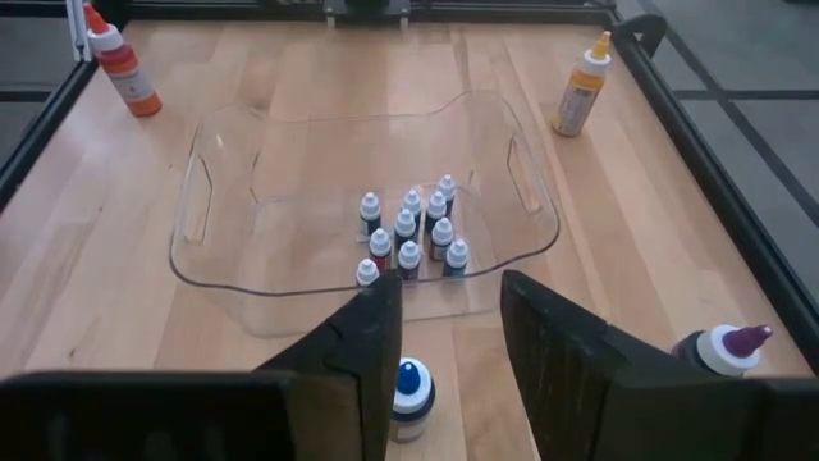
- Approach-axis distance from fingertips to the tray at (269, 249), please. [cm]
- Estimated 25.8 centimeters.
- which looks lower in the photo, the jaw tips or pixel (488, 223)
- The jaw tips are lower in the photo.
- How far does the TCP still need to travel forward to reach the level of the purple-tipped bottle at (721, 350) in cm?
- Still 11.6 centimeters.
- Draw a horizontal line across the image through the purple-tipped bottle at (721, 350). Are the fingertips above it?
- Yes.
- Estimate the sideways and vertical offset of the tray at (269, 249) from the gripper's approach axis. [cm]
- To center the tray at (269, 249) on the tool axis, the gripper moves 14.1 centimeters to the left and 9.5 centimeters down.
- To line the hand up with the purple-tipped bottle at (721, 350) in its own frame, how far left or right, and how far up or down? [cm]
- Move 18.0 centimeters to the right and 10.1 centimeters down.
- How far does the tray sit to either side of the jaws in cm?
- About 14.1 centimeters to the left.
